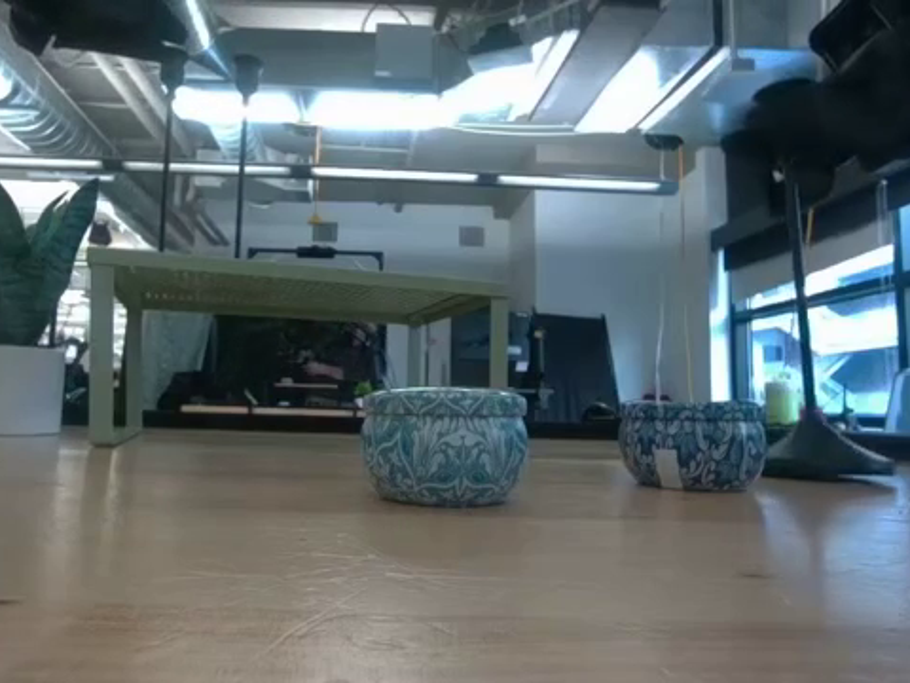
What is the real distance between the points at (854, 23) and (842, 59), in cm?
2.4
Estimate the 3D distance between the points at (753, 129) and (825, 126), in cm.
3.6
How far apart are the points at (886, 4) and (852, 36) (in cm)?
2.4
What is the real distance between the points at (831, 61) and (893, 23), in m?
0.046
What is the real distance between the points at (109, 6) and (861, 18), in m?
0.467
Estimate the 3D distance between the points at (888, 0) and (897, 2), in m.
0.006
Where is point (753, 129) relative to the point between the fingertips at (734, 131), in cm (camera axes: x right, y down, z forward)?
0.3, 0.4, -1.4
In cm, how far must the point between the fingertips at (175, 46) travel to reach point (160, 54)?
2.2
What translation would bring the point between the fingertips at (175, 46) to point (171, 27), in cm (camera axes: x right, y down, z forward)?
0.6, 0.1, -2.9
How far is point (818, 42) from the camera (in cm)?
41.7
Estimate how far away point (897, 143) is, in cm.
37.6
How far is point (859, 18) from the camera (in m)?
0.386
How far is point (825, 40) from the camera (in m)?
0.412
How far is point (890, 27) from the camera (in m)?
0.372
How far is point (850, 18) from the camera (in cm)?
39.1
